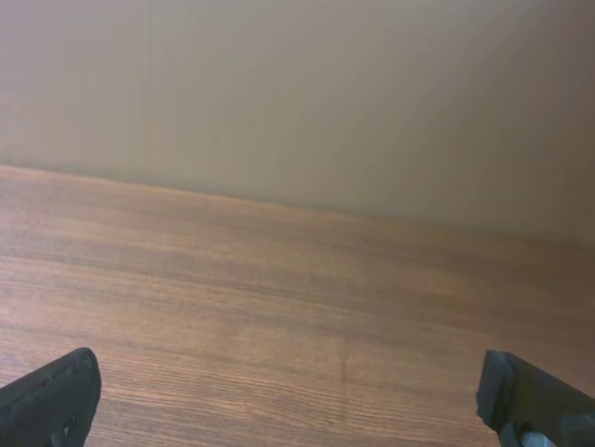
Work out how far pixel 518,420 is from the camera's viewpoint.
8.2 cm
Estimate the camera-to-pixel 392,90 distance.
56.2 cm
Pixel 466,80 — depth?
55.3 cm
